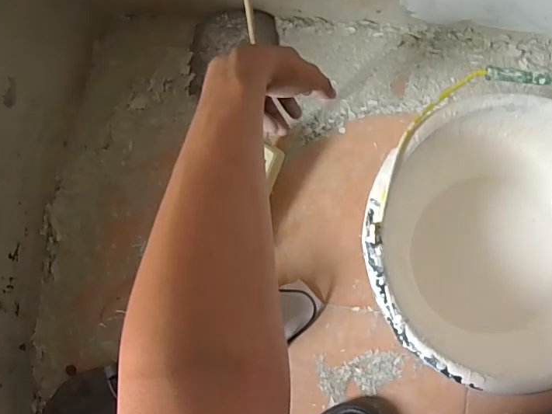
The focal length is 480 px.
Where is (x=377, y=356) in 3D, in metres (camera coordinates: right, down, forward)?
(0.125, 0.194, 0.586)

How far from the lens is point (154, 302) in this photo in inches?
7.61

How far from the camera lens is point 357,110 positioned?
0.659 meters

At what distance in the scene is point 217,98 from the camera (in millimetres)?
315

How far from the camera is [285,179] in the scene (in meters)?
0.663

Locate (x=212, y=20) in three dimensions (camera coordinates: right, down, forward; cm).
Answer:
(-11.5, -28.4, 70.6)

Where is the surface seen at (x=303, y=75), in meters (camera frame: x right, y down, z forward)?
(0.021, -0.114, 0.408)

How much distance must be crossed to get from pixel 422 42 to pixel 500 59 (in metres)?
0.121

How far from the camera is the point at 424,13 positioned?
2.038 feet

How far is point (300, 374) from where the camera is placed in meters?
0.610

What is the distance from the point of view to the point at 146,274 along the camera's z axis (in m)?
0.205

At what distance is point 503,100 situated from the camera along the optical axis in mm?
419

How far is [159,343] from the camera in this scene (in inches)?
7.16
